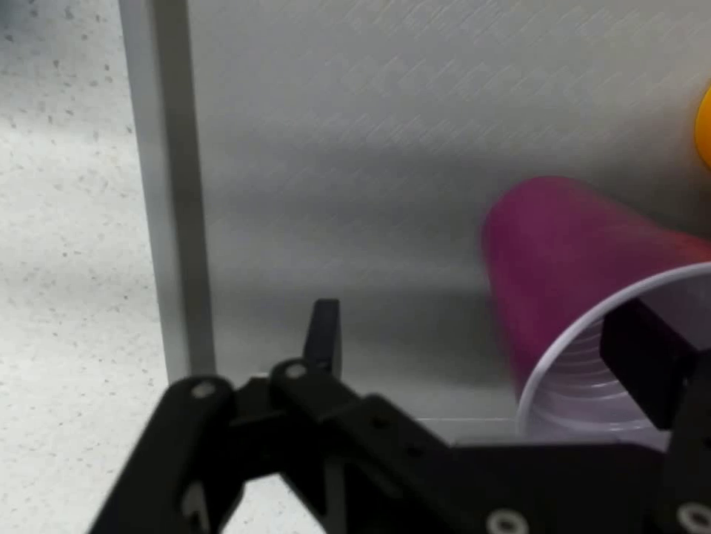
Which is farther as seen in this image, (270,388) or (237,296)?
(237,296)

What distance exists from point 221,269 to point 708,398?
213mm

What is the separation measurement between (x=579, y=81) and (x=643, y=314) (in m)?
0.128

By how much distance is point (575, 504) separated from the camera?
0.271ft

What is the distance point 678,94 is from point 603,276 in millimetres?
130

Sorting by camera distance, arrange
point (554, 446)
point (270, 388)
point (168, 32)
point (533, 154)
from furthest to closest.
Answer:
point (533, 154) > point (168, 32) > point (270, 388) > point (554, 446)

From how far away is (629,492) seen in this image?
0.084 m

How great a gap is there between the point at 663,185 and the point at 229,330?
0.730 feet

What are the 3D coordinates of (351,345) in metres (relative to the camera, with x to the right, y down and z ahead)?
(-0.002, 0.042, 0.287)

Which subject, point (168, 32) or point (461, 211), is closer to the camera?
point (168, 32)

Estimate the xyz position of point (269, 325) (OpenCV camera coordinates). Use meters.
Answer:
(-0.044, 0.030, 0.280)

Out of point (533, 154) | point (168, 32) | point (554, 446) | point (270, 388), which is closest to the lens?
point (554, 446)

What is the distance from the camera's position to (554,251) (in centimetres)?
18.4

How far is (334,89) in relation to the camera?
229mm

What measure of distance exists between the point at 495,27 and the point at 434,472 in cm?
19.3

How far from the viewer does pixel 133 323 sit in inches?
10.98

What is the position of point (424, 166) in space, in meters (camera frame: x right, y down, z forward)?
(0.031, -0.045, 0.244)

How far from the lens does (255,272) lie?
266mm

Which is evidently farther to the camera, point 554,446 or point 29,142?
point 29,142

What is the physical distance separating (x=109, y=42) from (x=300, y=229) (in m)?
0.108

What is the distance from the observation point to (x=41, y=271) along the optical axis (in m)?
0.264

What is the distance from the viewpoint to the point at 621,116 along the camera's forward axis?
0.235m

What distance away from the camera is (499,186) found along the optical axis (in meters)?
0.249
